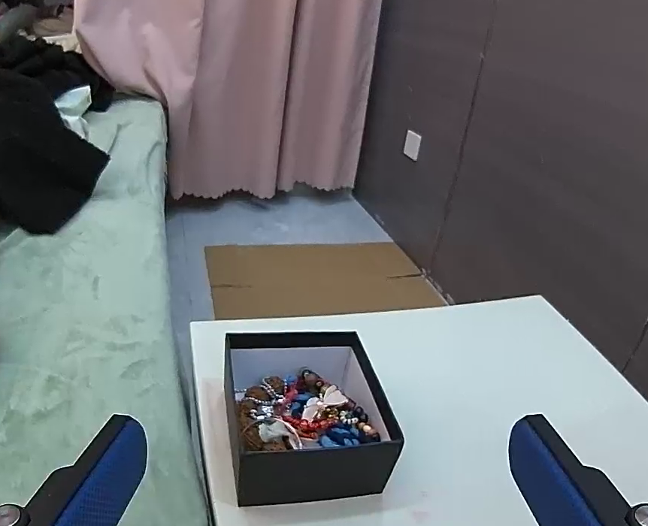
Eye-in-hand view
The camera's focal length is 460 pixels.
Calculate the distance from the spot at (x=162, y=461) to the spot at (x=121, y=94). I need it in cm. 129
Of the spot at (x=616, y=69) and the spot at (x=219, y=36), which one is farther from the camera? spot at (x=219, y=36)
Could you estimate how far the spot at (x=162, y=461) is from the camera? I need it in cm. 29
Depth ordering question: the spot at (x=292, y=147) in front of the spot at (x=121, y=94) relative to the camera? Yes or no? no
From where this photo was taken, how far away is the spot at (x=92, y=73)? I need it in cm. 114
